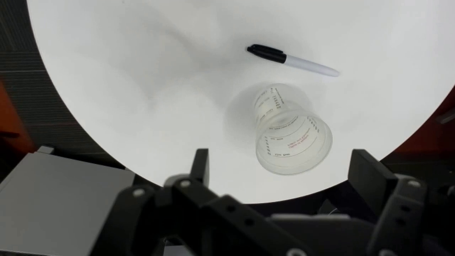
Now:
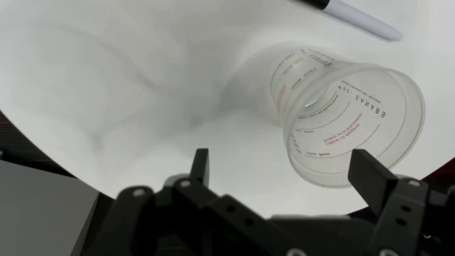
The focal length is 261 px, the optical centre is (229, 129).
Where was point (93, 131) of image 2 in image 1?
[142, 142]
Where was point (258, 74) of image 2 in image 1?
[244, 103]
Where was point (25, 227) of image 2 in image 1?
[80, 207]
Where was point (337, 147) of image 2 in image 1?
[295, 149]
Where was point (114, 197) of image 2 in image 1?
[155, 183]
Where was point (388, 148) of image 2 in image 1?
[319, 152]
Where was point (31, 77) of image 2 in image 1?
[106, 113]
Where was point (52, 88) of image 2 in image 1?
[118, 118]
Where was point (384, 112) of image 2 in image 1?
[318, 129]
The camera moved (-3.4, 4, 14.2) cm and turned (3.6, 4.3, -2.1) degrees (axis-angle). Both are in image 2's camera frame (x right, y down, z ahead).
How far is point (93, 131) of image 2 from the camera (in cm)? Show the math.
In image 1: (142, 142)
Lens distortion: small
Corrected for the turn = (142, 142) rotated by (-3.6, -4.3, 2.1) degrees = (118, 155)
Shift in x = 118 - 93 = 25 px
Pixels from centre = 118 - 229 = -111 px
Depth = (focal length * move right - pixels from centre * move ahead) / shift = (261 * (-3.4) - (-111) * 14.2) / 25 = (-887.4 - (-1576.2)) / 25 = 688.8 / 25 = 27.6 cm
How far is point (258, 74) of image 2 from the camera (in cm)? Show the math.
In image 1: (244, 103)
Lens distortion: small
Corrected for the turn = (244, 103) rotated by (-3.6, -4.3, 2.1) degrees = (225, 120)
Shift in y = 120 - 74 = 46 px
Pixels from centre = 120 - 129 = -9 px
Depth = (focal length * move down - pixels from centre * move ahead) / shift = (261 * 4 - (-9) * 14.2) / 46 = (1044 - (-127.8)) / 46 = 1171.8 / 46 = 25.5 cm
